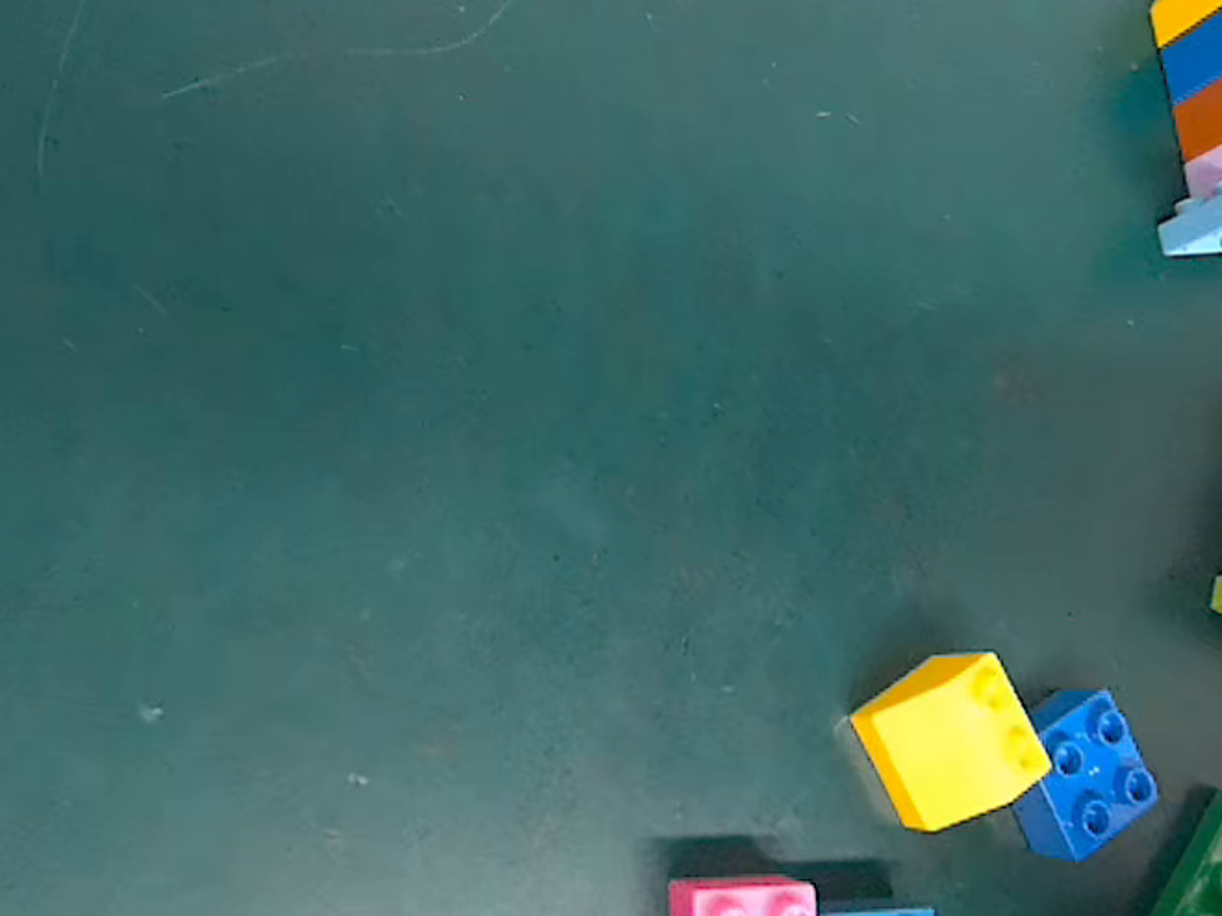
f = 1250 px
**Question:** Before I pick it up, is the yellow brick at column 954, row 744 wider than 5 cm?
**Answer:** nope

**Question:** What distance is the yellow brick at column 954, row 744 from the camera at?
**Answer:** 31.2 cm

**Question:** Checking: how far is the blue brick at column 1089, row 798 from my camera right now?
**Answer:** 33.0 cm

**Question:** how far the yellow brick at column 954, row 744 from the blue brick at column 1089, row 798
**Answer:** 4.7 cm

